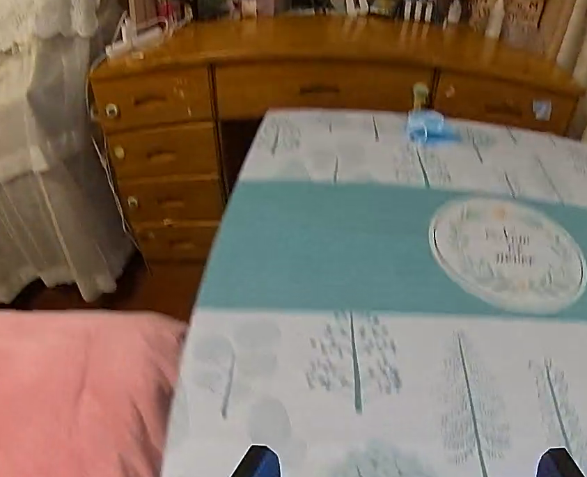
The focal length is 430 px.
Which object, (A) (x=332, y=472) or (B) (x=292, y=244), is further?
(B) (x=292, y=244)

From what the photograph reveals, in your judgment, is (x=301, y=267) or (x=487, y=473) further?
(x=301, y=267)

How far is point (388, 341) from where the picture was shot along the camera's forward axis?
1.316 ft

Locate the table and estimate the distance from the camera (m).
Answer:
[360, 247], 0.508 m

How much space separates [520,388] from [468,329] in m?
0.084

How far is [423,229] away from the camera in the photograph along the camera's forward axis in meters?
0.526

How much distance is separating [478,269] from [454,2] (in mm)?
1182

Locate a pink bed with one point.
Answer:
[5, 425]

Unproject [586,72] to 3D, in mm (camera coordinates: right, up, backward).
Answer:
(705, 491, -871)

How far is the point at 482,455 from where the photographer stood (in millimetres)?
302

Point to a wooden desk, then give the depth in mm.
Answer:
(319, 78), 1041 mm

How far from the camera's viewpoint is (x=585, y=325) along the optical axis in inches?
15.47

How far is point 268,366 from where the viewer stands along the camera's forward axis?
1.283 ft

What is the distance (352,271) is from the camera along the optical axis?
0.478 meters

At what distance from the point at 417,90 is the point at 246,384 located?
0.883 meters

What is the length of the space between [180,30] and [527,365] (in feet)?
4.566

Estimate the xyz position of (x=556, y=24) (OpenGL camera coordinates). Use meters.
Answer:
(0.715, 0.712, -1.014)

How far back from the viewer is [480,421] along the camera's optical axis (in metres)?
0.326

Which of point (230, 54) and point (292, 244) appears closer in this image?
point (292, 244)

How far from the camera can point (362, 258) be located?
0.492 m
